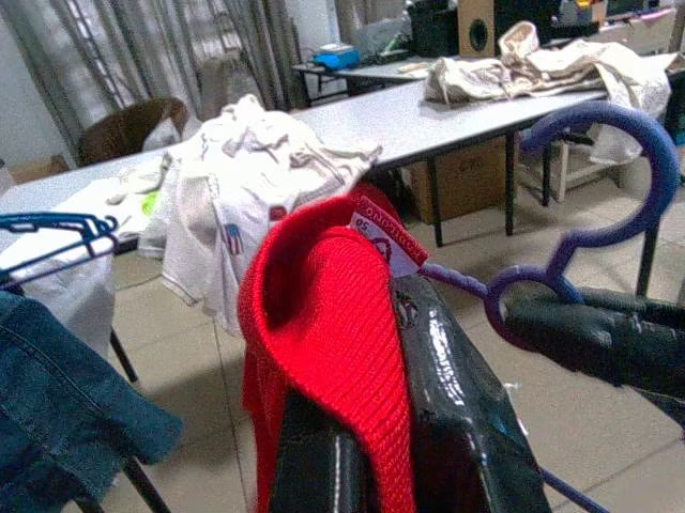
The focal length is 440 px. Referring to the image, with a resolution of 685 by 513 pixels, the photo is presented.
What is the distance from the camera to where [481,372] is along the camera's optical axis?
65 millimetres

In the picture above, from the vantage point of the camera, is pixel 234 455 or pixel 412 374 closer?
pixel 412 374

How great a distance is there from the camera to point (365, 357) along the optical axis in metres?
0.063

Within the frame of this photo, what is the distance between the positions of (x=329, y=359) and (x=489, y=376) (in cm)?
2.5

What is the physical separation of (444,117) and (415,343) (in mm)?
941

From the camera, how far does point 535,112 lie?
0.830 m

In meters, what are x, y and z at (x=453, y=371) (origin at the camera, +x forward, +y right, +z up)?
(0.062, 0.015, -0.016)

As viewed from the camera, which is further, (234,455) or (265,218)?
(234,455)

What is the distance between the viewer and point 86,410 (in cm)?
47.5

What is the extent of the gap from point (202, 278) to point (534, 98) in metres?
0.766

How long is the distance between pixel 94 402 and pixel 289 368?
20.43 inches

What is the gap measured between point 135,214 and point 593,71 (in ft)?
3.065

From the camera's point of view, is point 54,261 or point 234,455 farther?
point 234,455

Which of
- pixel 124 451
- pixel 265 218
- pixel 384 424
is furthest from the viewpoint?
pixel 265 218

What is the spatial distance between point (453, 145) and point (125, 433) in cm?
65.8

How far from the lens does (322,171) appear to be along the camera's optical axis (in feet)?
2.349

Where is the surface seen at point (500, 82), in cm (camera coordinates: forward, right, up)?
(98.0, 34.7, 39.5)

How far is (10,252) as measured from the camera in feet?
1.925

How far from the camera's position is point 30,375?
43.8cm

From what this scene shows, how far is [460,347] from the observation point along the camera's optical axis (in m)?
0.066

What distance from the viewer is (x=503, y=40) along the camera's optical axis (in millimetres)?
970

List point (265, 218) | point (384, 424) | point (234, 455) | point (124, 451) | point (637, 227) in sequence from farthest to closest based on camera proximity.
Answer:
point (234, 455) > point (265, 218) > point (124, 451) > point (637, 227) > point (384, 424)

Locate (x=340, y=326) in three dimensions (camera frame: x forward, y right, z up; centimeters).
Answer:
(6.6, -0.1, -1.1)
